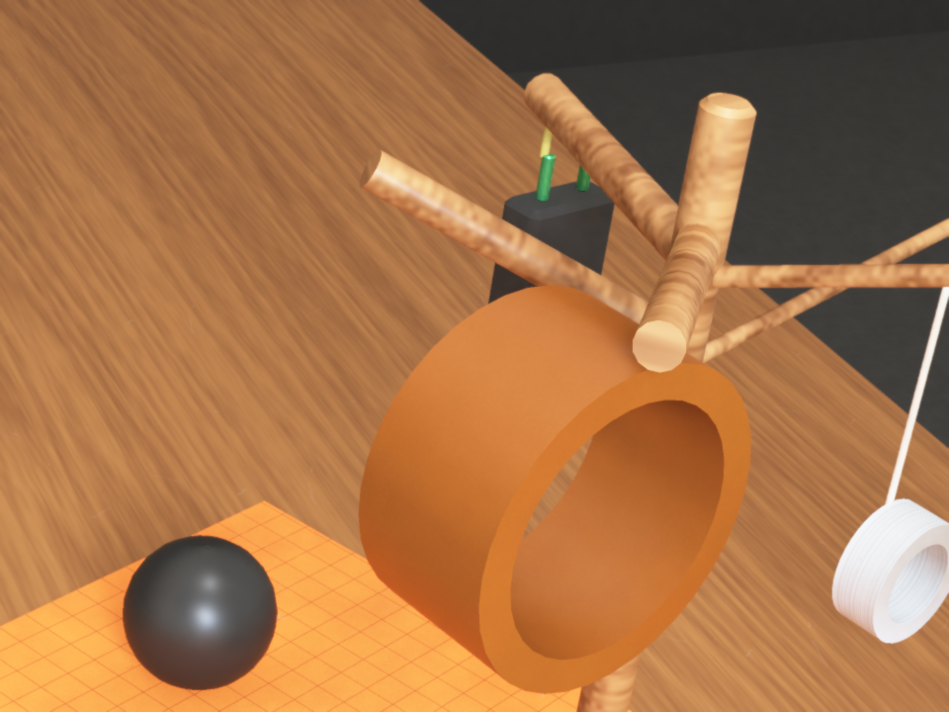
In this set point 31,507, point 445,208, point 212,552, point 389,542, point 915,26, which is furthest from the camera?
point 915,26

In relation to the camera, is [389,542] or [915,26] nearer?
[389,542]

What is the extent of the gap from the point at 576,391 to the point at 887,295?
2497 millimetres

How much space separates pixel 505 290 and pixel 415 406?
182mm

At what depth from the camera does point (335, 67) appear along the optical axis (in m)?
1.432

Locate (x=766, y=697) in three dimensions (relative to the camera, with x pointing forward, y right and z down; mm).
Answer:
(872, 115, 134)

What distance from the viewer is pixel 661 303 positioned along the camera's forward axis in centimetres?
55.3

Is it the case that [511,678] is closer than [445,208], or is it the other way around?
[511,678]

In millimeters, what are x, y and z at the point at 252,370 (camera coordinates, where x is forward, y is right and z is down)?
(1052, -105, 7)

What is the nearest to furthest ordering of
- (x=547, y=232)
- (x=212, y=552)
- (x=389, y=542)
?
(x=389, y=542) → (x=547, y=232) → (x=212, y=552)

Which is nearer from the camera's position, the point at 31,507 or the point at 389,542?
the point at 389,542

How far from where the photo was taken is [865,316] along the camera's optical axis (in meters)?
2.909

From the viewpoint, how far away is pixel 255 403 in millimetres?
1023

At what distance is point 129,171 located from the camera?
1.238 metres

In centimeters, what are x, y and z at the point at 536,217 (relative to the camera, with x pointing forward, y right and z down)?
(72.1, 2.0, -4.5)

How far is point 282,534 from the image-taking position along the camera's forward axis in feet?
3.039

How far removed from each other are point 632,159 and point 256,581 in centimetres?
23.0

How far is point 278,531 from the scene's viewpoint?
36.53 inches

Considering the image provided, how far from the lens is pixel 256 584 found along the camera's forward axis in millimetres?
804

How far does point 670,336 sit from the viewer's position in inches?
21.20

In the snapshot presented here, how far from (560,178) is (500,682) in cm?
52.1

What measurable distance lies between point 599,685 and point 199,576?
16.9 cm
